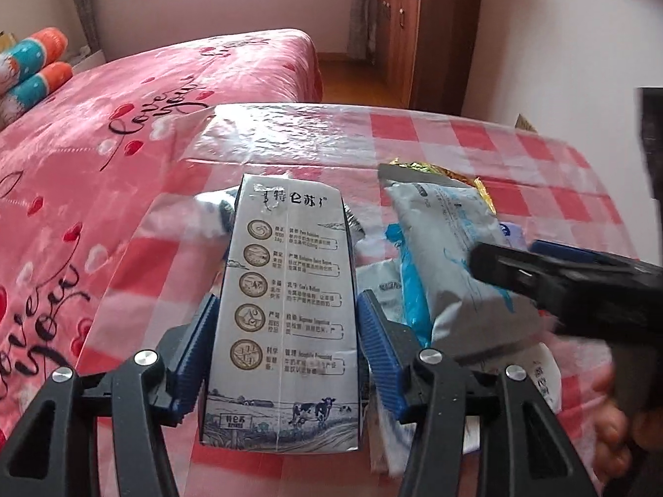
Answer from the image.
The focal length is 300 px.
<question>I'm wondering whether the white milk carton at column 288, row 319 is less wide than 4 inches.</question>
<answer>Yep.</answer>
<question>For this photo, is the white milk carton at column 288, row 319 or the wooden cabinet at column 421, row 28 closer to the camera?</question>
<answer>white milk carton</answer>
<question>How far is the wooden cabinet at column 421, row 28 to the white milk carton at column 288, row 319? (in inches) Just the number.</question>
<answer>57.4</answer>
